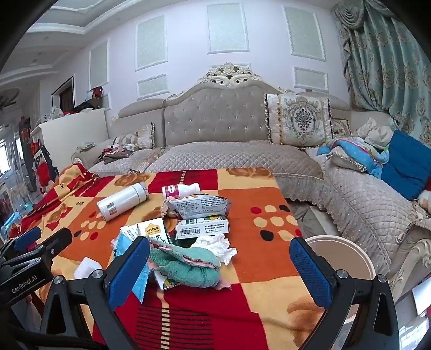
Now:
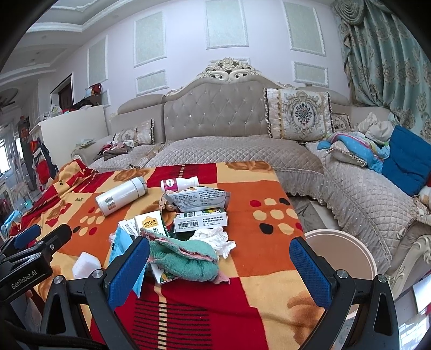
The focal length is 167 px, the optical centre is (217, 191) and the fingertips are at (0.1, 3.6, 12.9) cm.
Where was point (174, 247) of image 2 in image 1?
[178, 255]
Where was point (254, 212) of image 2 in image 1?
[254, 219]
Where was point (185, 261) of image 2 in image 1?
[188, 268]
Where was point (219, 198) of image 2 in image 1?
[220, 205]
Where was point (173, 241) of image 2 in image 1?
[176, 248]
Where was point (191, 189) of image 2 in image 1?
[192, 197]
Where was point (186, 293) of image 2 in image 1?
[188, 299]
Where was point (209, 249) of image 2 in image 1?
[211, 256]
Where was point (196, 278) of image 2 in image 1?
[199, 284]
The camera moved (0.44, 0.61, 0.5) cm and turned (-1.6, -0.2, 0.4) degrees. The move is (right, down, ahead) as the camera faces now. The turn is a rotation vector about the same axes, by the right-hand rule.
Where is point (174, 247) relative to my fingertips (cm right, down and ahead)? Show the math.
Same point in image 1: (178, 255)
Lens distortion: small
With the camera's turn undone = (178, 255) rotated by (1.6, 0.2, -0.4) degrees = (179, 250)
Parallax in x = 179 - 174 = 5 px, too small to triangulate
Depth by eye ≈ 18.6 cm
Right of the camera ≈ -5.1 cm
Down from the camera ≈ 6.7 cm
Offset = (right, down, depth) - fingertips = (-5.1, 6.7, 18.6) - (0.1, 3.6, 12.9) = (-5.2, 3.1, 5.7) cm
Between the fingers? no
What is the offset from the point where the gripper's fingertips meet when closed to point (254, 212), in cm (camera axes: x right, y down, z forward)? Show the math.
Same point in image 1: (254, 219)
Lens distortion: small
With the camera's turn undone = (254, 219) rotated by (1.6, 0.2, -0.4) degrees = (255, 214)
Parallax in y = 214 - 212 = 2 px, too small to triangulate
Depth by eye ≈ 37.6 cm
Right of the camera ≈ 8.6 cm
Down from the camera ≈ 4.9 cm
Offset = (right, down, depth) - fingertips = (8.6, 4.9, 37.6) - (0.1, 3.6, 12.9) = (8.5, 1.3, 24.7) cm
Between the fingers? no
